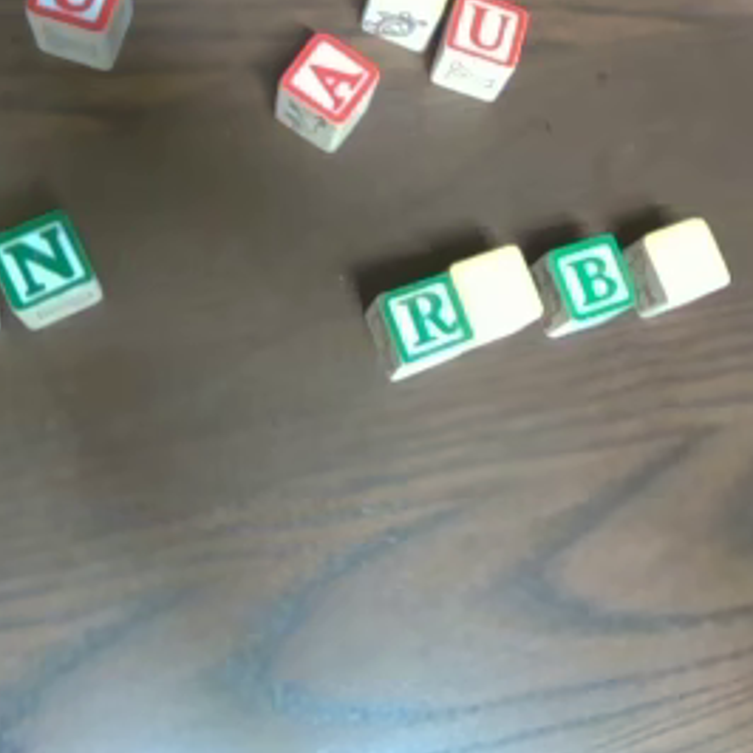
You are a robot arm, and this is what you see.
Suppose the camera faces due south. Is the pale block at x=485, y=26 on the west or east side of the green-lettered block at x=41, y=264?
west
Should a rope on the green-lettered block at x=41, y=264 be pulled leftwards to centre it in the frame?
no
